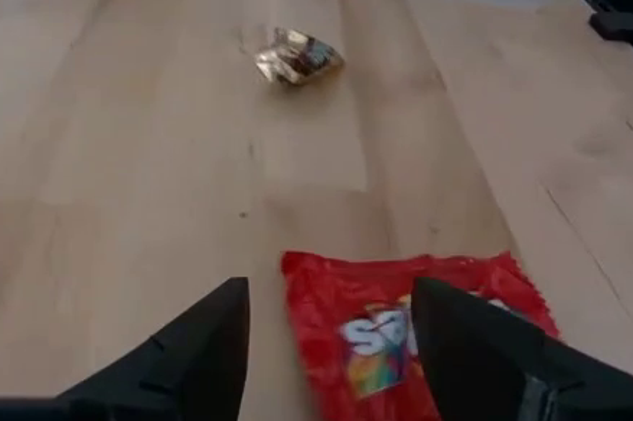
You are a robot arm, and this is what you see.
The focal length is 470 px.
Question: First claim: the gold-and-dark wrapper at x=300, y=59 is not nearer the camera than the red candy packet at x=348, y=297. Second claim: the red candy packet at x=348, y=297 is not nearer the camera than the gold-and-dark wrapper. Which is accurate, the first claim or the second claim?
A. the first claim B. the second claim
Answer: A

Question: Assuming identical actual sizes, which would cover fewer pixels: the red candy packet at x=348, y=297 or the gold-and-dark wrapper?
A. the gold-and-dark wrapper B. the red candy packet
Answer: A

